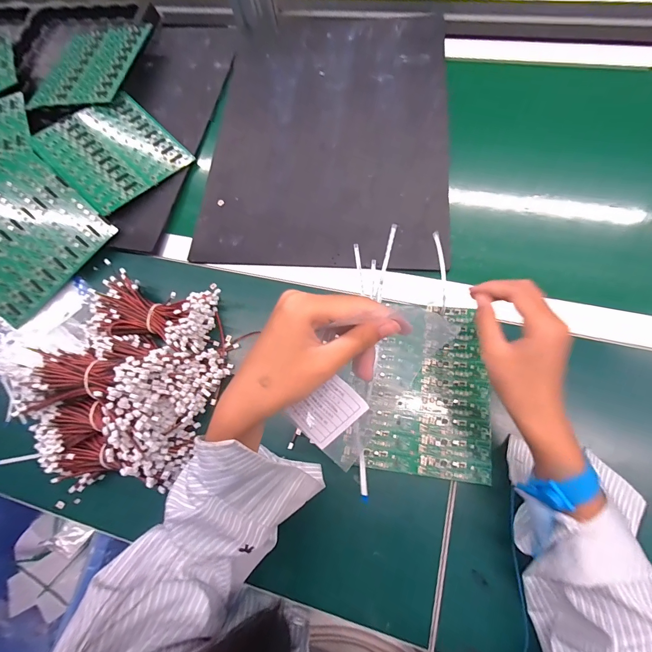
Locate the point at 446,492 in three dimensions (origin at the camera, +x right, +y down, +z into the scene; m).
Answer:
(0.130, 0.180, 0.365)

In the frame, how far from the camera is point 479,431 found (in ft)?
1.224

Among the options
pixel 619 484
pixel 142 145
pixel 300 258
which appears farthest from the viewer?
pixel 142 145

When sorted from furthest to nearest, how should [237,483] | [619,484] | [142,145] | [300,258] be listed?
1. [142,145]
2. [300,258]
3. [619,484]
4. [237,483]

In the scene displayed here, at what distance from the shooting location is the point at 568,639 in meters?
0.280

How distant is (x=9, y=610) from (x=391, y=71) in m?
1.246

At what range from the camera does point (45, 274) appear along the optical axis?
0.482 meters

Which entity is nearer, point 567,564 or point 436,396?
point 567,564

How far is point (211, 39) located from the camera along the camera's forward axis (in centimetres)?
62.8

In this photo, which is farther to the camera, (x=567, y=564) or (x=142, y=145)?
(x=142, y=145)

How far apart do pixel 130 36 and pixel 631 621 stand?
1.000 metres

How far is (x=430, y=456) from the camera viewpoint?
1.219ft

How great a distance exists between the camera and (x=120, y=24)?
0.611m

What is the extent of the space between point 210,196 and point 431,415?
17.28 inches

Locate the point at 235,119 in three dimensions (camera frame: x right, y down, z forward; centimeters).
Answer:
(-15.0, -34.3, 56.2)

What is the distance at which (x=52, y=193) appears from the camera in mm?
490

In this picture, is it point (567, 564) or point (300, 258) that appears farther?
point (300, 258)

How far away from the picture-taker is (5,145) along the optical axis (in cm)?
56.6

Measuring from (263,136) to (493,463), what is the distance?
1.840 feet

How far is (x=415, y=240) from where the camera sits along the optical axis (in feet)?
1.503

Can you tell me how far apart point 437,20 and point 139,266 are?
2.050ft

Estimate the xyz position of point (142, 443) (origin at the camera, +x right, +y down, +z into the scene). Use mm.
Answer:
(-197, 126, 363)

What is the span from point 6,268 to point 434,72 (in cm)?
70.6
